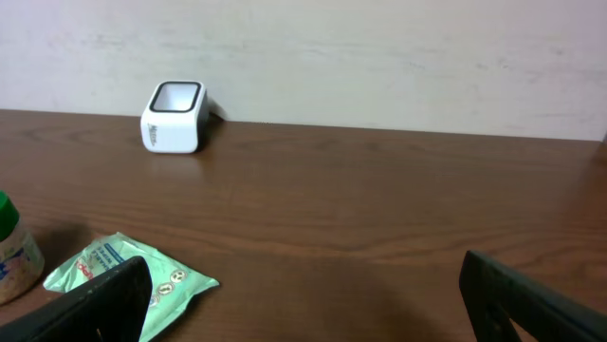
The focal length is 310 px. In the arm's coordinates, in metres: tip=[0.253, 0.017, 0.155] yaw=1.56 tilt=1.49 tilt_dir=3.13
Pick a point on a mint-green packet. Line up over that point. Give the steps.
Mint-green packet: at (177, 283)
Spot straight below the gripper: below the picture
Gap right in the picture: about -0.102 m
Gap up in the picture: about 0.112 m
Picture right, in the arm's axes = (cos(yaw), sin(yaw)) = (cos(1.56), sin(1.56)) = (0.011, 1.000)
Picture up, in the arm's axes = (-sin(yaw), cos(yaw)) = (-1.000, 0.011)
Move = gap right * picture right + gap up * picture up = -0.102 * (0.011, 1.000) + 0.112 * (-1.000, 0.011) = (-0.113, -0.101) m
Target = tip + move = (0.253, 0.017) + (-0.113, -0.101) = (0.140, -0.084) m
Length of the move = sqrt((-0.113)^2 + (-0.101)^2) = 0.152 m
Lined up before the move (within 0.02 m)? 0.152 >= 0.02, so no
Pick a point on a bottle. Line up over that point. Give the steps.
Bottle: at (22, 260)
Spot straight below the gripper: below the picture
Gap right in the picture: about -0.236 m
Gap up in the picture: about 0.121 m
Picture right, in the arm's axes = (cos(yaw), sin(yaw)) = (cos(1.56), sin(1.56)) = (0.011, 1.000)
Picture up, in the arm's axes = (-sin(yaw), cos(yaw)) = (-1.000, 0.011)
Move = gap right * picture right + gap up * picture up = -0.236 * (0.011, 1.000) + 0.121 * (-1.000, 0.011) = (-0.124, -0.235) m
Target = tip + move = (0.253, 0.017) + (-0.124, -0.235) = (0.129, -0.218) m
Length of the move = sqrt((-0.124)^2 + (-0.235)^2) = 0.266 m
Lined up before the move (within 0.02 m)? 0.266 >= 0.02, so no
